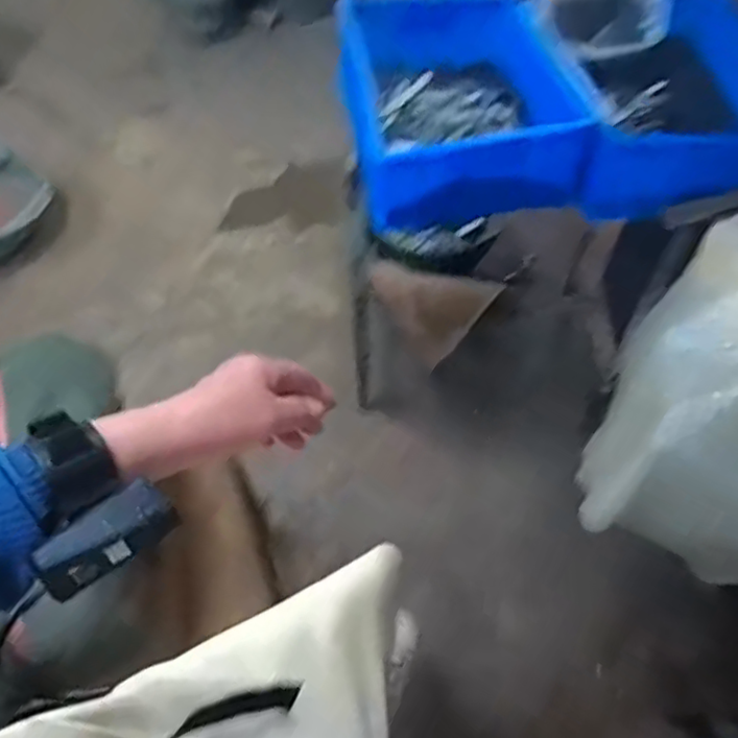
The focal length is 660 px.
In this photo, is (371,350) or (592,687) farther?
(371,350)

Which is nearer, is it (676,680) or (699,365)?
(699,365)

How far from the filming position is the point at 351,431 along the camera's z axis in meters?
1.37

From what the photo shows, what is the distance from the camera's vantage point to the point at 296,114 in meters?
2.45

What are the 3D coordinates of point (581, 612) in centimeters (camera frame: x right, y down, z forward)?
(39.8, 45.5, 123.3)

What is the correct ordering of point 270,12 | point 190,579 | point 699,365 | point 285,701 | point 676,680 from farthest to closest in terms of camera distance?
point 270,12 → point 676,680 → point 190,579 → point 699,365 → point 285,701

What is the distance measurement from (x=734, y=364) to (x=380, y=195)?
495 mm

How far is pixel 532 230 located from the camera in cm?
160.1

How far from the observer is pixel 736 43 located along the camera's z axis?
1015 mm

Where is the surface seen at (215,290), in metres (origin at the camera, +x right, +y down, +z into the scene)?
(-0.404, -0.206, 1.742)

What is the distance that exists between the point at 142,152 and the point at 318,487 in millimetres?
1221

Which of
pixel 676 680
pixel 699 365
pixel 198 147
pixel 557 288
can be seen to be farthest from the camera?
pixel 198 147

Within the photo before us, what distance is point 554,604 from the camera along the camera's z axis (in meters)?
1.25

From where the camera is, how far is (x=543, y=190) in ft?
3.20

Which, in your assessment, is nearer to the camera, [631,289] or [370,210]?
[370,210]

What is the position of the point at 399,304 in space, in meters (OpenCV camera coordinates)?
(0.069, -0.147, 1.503)

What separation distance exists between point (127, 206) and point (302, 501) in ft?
3.48

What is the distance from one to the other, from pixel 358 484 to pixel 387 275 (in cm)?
46.7

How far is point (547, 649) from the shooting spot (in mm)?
1237

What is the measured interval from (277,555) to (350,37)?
0.97 metres

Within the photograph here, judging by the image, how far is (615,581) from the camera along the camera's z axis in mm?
1219

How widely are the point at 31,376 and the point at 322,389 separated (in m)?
0.40

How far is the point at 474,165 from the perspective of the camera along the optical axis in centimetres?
90.8
